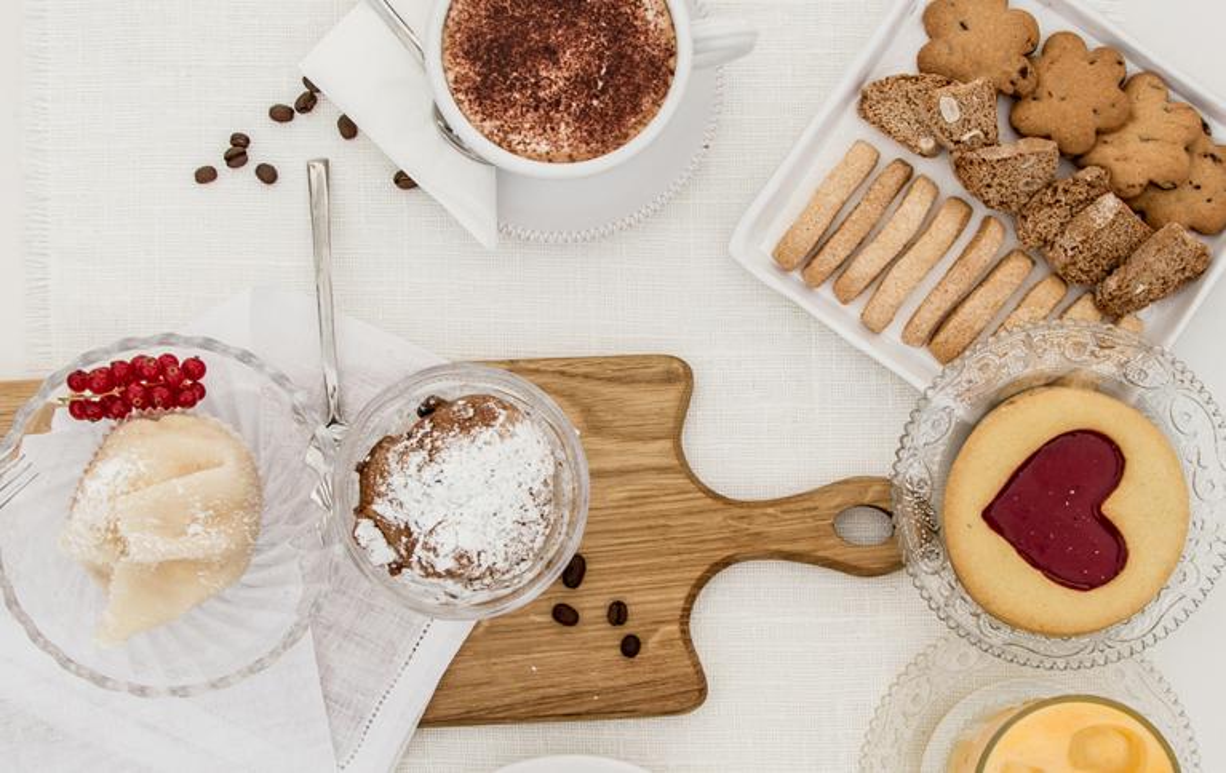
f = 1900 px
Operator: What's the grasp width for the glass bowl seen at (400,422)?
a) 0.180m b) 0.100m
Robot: b) 0.100m
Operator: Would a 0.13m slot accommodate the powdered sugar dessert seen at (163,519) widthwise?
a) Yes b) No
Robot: a) Yes
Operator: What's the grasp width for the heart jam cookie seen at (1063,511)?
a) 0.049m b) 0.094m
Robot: b) 0.094m
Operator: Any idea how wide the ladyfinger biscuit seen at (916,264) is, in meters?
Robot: 0.013m
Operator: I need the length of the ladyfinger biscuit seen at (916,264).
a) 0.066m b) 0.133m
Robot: a) 0.066m
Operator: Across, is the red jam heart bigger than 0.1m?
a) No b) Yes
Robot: a) No
